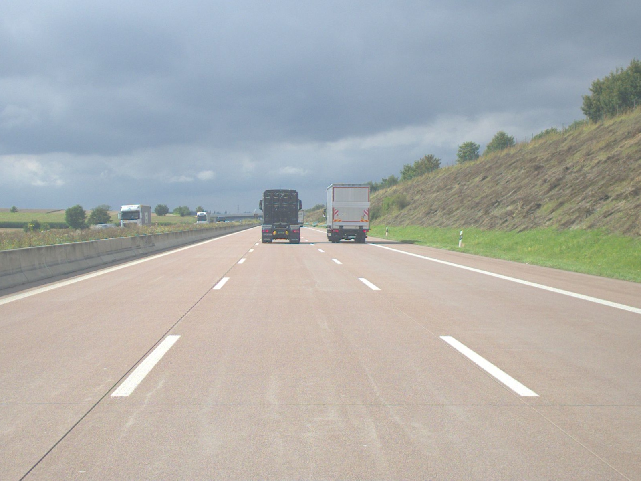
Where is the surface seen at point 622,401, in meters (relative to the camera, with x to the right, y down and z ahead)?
(2.57, 1.35, 11.74)

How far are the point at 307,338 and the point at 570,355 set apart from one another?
11.4ft

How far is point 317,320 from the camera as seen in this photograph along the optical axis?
803 inches

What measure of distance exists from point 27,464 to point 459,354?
786 cm

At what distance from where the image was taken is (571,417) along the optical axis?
10.8m

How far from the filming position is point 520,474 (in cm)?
832

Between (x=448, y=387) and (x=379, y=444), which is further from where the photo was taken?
(x=448, y=387)

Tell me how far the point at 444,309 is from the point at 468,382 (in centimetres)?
1025

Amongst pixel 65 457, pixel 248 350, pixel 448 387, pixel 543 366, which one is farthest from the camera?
pixel 248 350

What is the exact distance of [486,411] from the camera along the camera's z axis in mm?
11048

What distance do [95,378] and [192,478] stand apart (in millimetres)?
5297

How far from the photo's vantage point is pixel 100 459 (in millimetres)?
8629

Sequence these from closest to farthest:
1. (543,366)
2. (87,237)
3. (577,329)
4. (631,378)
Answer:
(631,378)
(543,366)
(577,329)
(87,237)

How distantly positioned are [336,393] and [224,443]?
2.86 meters

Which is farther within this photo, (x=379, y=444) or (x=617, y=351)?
(x=617, y=351)

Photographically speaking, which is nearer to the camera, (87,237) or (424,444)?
(424,444)

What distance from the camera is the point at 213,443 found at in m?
9.32

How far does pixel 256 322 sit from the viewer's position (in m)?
19.7

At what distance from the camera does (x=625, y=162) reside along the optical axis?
262 feet

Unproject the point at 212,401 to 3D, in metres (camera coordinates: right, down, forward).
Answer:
(-0.91, 1.34, 11.52)

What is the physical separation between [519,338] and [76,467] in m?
10.2

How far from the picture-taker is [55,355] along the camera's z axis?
594 inches

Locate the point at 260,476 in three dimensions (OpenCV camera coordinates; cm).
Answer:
(-35, 139, 810)
